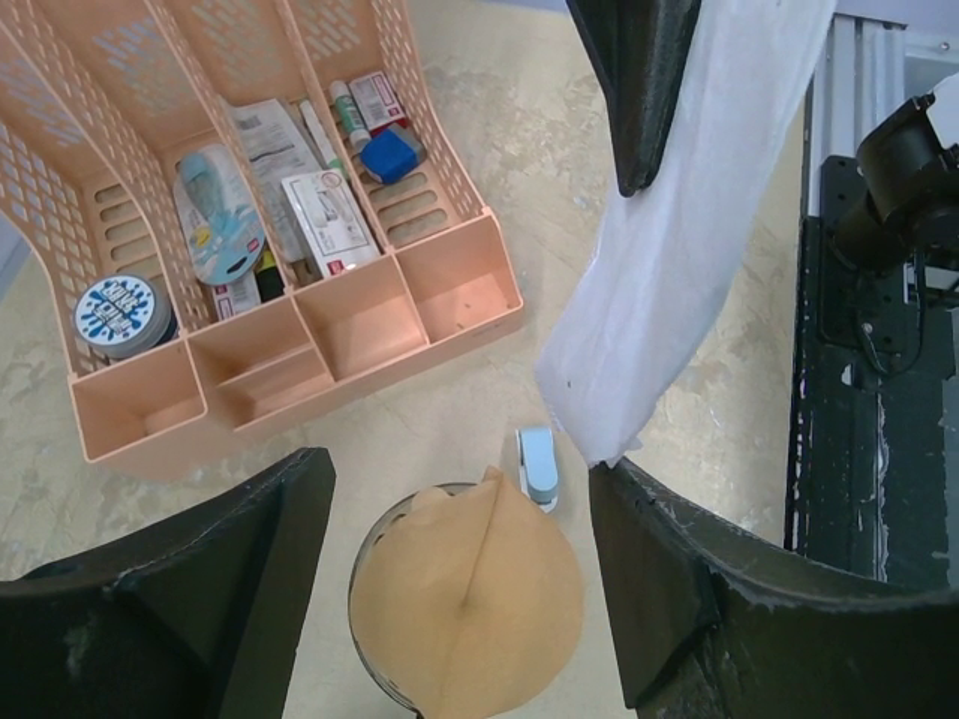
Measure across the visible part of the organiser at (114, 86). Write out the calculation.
Real span ≈ 32.8 cm
Opposite edges: (39, 257), (437, 120)
Apparent span = √((437 − 39)² + (257 − 120)²) = 421 px
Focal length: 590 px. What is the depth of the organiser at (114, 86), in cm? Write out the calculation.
Distance = focal length × real span / apparent span = 590 × 32.8 / 421 = 46.0 cm
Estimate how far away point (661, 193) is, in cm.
12.1
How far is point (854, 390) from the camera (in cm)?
48.1
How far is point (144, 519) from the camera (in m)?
0.454
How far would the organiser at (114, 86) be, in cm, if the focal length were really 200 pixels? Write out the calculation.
Distance = focal length × real span / apparent span = 200 × 32.8 / 421 = 15.6 cm
